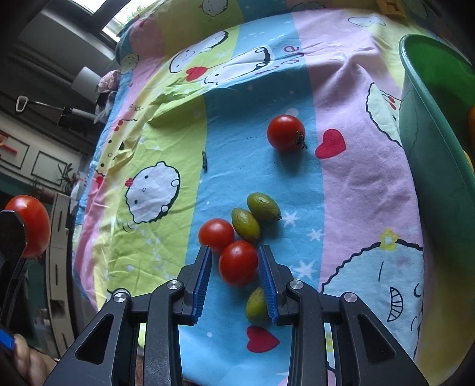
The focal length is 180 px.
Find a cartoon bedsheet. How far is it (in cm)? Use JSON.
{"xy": [207, 82], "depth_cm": 21.1}
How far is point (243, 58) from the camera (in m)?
0.200
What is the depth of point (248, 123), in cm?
17.4
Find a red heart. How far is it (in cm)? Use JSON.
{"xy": [263, 341], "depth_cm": 10.9}
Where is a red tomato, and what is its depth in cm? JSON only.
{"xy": [238, 259], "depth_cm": 11.7}
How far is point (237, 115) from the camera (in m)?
0.178
